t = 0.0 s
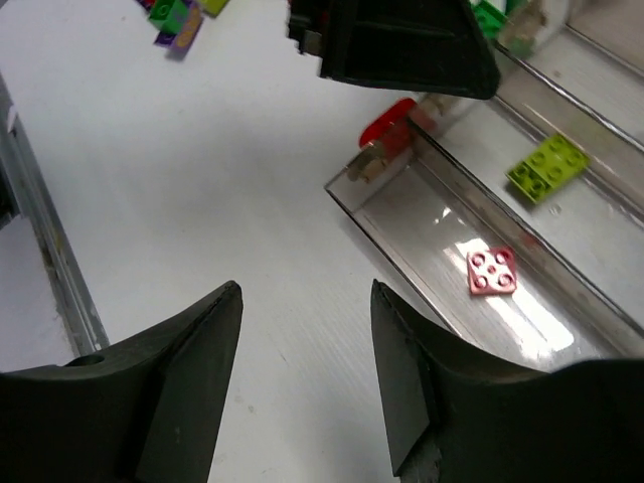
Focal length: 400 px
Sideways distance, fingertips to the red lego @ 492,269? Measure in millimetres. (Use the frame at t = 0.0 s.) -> right 131 mm
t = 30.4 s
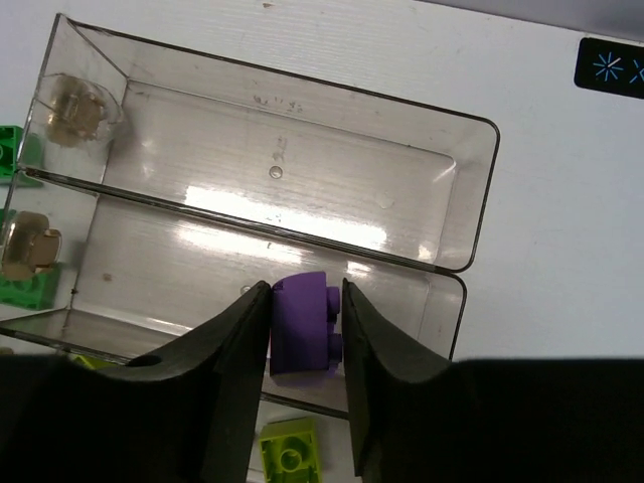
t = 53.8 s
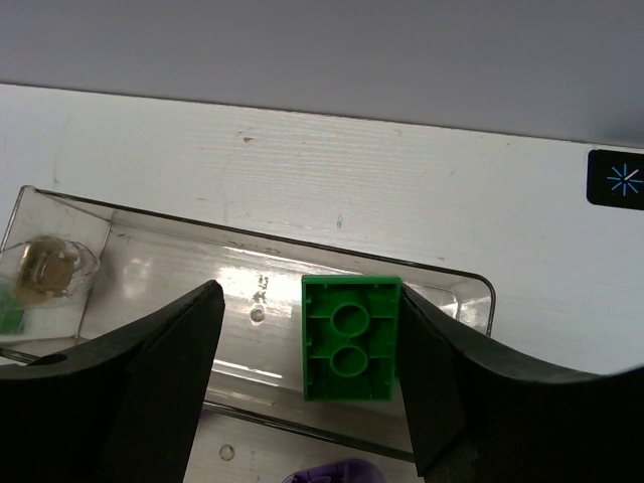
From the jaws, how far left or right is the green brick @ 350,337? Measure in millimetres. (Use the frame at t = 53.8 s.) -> right 16 mm
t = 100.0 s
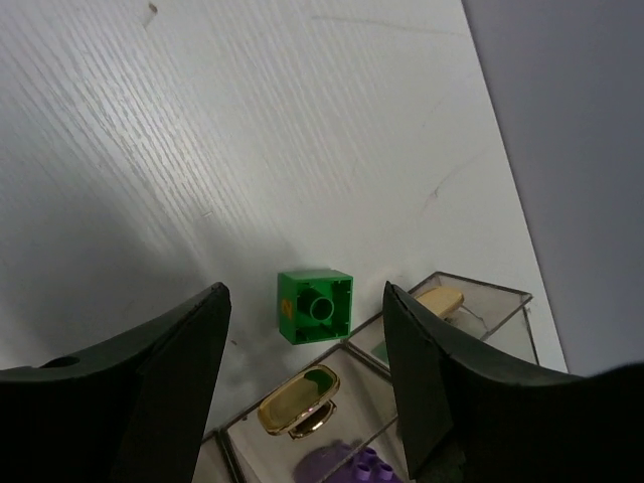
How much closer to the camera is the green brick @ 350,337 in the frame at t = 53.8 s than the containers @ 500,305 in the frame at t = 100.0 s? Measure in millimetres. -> 59 mm
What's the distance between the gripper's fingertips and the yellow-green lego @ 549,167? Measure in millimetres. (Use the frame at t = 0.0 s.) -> approximately 231 mm
